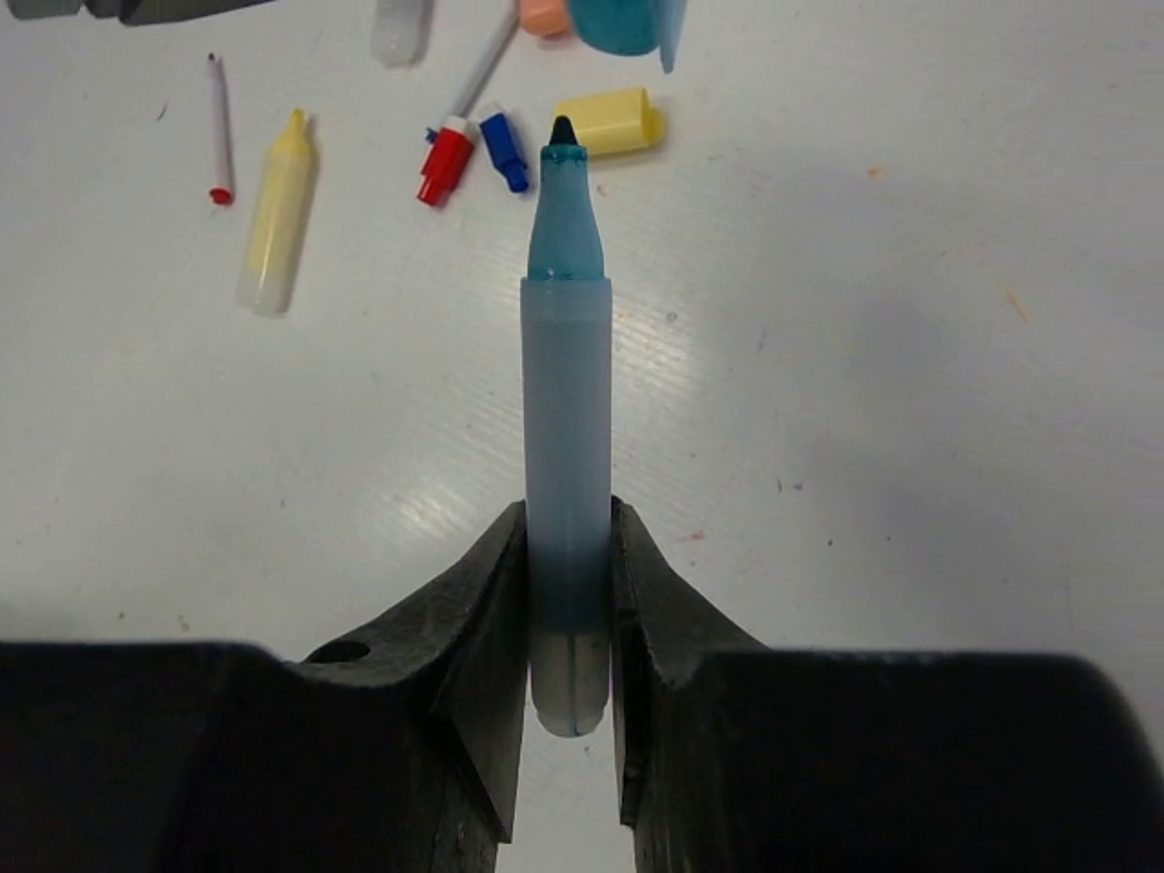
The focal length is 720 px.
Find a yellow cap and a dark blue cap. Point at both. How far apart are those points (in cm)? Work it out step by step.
Yellow cap: pixel (610, 120), depth ≈ 28.5 cm
Dark blue cap: pixel (504, 153), depth ≈ 30.6 cm
Gap in the image plane ≈ 4.5 cm
Depth gap = 30.6 - 28.5 = 2.1 cm
Straight-line distance = sqrt(gap in the image plane^2 + depth gap^2) = sqrt(4.5^2 + 2.1^2) = 5.0 cm
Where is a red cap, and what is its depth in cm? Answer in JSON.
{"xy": [444, 164], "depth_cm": 31.8}
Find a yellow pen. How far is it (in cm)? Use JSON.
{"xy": [277, 210], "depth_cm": 34.8}
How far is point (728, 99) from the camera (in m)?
0.29
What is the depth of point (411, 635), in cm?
8.0
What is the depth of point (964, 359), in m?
0.25
